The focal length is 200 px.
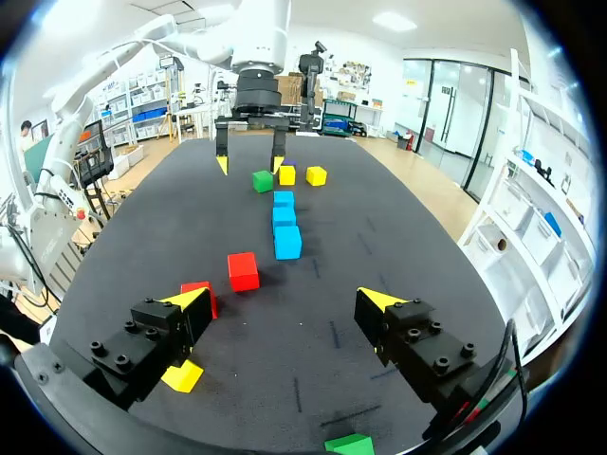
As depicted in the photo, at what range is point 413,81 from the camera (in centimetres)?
313.3

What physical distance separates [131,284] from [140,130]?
4913mm

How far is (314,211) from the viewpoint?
0.337 meters

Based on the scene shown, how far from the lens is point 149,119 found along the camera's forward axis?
3.094 m

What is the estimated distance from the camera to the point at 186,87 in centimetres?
299.3

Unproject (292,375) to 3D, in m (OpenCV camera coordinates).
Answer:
(0.002, 0.138, 0.140)

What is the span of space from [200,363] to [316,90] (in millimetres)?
4027

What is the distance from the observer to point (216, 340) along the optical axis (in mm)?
160

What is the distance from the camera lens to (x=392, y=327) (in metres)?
0.063

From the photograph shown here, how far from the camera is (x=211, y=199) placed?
34.9 centimetres

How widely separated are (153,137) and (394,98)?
5.701 m

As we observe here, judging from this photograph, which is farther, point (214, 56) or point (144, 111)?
point (144, 111)

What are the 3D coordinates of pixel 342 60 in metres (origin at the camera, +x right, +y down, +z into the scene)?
(1.117, -3.465, 3.176)

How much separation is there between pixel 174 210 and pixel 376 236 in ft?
1.129

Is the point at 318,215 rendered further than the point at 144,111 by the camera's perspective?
No

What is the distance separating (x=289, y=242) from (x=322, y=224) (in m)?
0.093

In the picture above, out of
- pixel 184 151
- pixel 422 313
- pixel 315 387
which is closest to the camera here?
pixel 422 313

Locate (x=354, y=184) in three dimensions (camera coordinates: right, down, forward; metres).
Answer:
(0.142, -0.082, 0.431)

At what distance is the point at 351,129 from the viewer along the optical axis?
3.849 m

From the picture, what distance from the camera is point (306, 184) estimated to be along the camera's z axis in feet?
1.359

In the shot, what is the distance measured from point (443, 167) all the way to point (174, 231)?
4.391m

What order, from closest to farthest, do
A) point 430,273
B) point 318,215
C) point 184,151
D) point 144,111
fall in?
1. point 430,273
2. point 318,215
3. point 184,151
4. point 144,111

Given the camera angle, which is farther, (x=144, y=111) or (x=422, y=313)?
(x=144, y=111)
